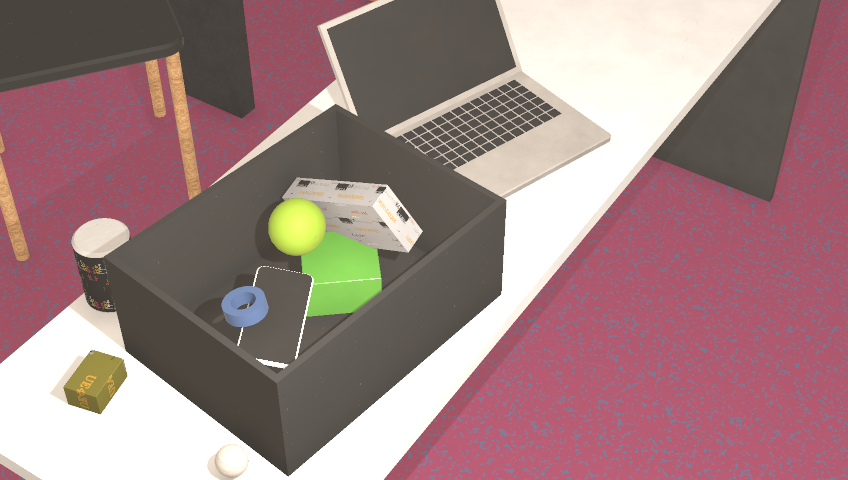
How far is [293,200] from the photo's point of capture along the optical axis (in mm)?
1695

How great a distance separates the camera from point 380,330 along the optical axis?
5.090 ft

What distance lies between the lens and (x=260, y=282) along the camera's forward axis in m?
1.66

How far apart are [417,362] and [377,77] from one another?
1.664 ft

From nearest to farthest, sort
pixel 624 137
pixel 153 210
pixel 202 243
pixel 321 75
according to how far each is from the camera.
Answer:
pixel 202 243 → pixel 624 137 → pixel 153 210 → pixel 321 75

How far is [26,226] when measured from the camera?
2.84m

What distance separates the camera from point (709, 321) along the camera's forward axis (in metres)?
2.63

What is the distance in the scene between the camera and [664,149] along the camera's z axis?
9.769ft

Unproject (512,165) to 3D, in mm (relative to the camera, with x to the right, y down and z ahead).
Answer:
(131, -110, 1938)

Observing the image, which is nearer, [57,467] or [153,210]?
[57,467]

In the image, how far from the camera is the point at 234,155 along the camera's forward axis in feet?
9.90

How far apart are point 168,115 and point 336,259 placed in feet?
5.00

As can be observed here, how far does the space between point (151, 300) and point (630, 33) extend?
1032 millimetres

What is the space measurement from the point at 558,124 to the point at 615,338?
0.72 meters

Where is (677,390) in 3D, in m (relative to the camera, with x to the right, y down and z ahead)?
(0.485, 0.288, 2.504)

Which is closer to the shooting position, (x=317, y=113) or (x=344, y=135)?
(x=344, y=135)

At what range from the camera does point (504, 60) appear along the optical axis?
2.09m
